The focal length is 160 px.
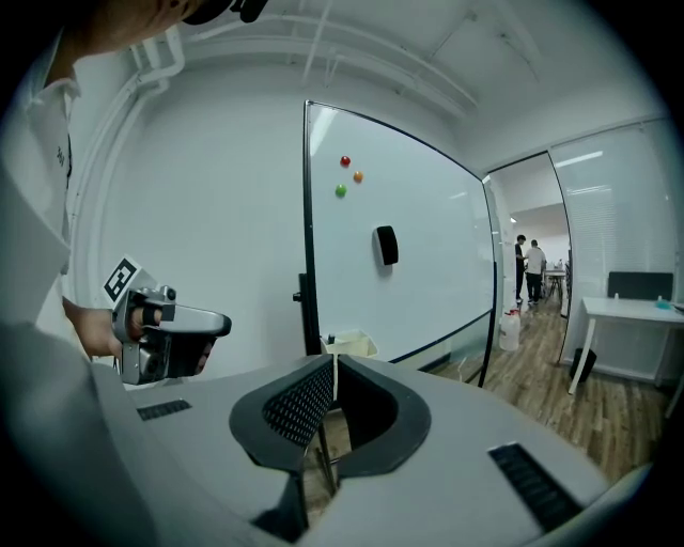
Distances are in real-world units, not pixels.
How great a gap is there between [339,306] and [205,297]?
0.89 meters

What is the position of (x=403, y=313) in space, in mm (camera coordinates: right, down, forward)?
(209, 135, 524)

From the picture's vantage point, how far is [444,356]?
146.3cm

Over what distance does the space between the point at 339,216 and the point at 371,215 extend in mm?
105

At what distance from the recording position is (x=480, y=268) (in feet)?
2.48

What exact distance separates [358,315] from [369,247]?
20.2 centimetres

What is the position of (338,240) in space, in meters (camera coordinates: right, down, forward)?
(-0.011, -0.089, 0.428)

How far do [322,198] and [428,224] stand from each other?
41.6 centimetres

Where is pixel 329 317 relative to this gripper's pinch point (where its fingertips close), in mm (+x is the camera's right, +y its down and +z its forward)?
(-27, 64, 317)

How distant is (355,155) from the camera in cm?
44.1

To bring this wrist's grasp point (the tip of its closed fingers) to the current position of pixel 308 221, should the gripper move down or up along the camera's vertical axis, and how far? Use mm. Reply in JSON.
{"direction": "up", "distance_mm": 186}

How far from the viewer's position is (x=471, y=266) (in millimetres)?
710

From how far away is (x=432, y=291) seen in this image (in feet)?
1.91

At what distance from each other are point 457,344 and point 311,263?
1.97 metres

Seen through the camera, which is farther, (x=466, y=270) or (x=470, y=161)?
(x=470, y=161)

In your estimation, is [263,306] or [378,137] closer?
[378,137]

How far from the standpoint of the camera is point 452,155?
1.59 m

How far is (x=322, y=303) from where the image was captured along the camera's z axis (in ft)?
1.36

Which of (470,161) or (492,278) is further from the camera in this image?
(470,161)

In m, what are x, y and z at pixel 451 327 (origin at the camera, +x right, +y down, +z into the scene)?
(0.510, 0.249, 0.650)

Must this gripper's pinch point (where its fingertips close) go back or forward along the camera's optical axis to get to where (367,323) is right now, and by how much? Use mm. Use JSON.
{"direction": "forward", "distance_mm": 362}

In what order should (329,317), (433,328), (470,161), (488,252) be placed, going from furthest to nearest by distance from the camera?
(470,161) → (488,252) → (433,328) → (329,317)

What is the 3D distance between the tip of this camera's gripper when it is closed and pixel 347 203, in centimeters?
41.6

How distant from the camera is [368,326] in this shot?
1.544 ft

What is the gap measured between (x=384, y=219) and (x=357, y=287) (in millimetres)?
231

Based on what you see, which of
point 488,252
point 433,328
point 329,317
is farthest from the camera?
point 488,252

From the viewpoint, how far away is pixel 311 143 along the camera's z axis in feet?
1.27
